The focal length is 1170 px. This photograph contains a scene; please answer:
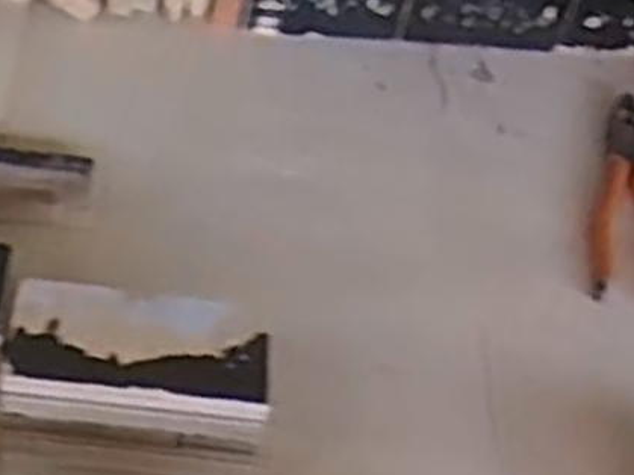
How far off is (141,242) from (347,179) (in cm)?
15.4

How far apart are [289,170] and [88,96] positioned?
14.4 cm

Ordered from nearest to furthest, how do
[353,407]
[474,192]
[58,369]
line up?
1. [58,369]
2. [353,407]
3. [474,192]

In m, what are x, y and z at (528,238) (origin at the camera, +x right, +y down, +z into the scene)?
(0.129, 0.001, 0.731)

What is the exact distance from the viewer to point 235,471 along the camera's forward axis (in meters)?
0.541

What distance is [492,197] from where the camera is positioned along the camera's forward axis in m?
0.753

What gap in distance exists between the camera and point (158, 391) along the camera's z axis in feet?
1.680

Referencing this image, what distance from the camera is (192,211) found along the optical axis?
69.7cm

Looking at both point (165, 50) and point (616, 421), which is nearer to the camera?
point (616, 421)

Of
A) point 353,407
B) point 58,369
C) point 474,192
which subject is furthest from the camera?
point 474,192

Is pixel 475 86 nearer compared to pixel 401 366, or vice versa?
pixel 401 366

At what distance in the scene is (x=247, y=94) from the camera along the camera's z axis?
79.9 cm

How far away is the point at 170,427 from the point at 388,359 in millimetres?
169

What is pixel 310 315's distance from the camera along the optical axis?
0.662 metres

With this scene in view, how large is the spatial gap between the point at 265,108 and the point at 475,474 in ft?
0.985

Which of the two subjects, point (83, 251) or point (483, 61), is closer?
point (83, 251)

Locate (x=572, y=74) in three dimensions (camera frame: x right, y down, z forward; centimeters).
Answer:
(17.9, -11.5, 85.0)

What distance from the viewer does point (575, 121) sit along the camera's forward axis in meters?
0.817

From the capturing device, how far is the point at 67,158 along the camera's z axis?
0.701m

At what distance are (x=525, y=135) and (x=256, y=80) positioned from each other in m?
0.186

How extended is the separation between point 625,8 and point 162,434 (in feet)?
1.672

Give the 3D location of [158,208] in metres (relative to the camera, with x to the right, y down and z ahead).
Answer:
(-0.094, -0.018, 0.690)

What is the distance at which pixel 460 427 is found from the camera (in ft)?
2.064
